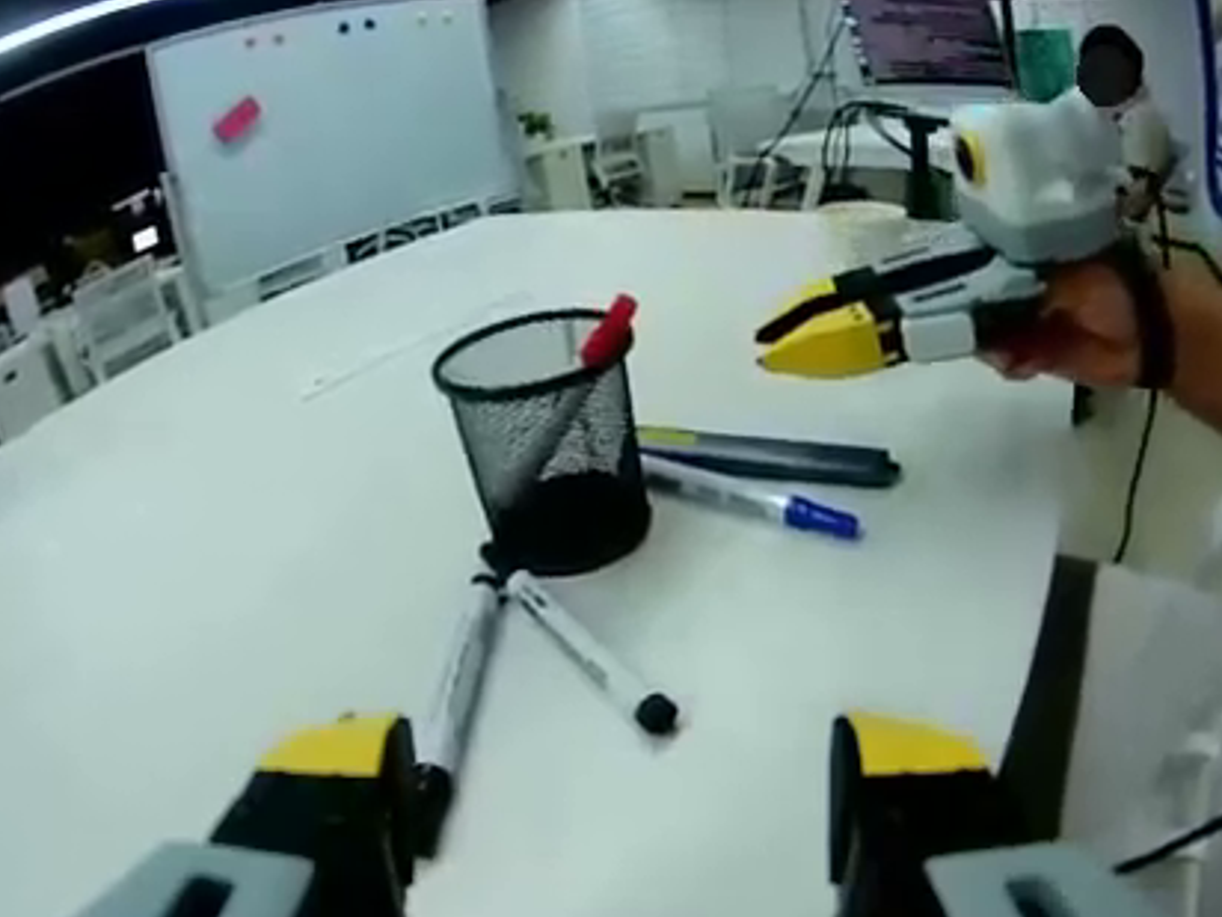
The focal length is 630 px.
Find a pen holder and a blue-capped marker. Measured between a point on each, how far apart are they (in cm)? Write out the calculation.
Pen holder: pixel (544, 411), depth ≈ 23.7 cm
Blue-capped marker: pixel (722, 491), depth ≈ 30.5 cm
Gap across the image ≈ 8.8 cm
Depth gap = 30.5 - 23.7 = 6.8 cm
Distance = sqrt(gap across the image^2 + depth gap^2) = sqrt(8.8^2 + 6.8^2) = 11.1 cm
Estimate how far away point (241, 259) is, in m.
1.137
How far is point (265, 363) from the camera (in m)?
0.659
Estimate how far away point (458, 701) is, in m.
0.209
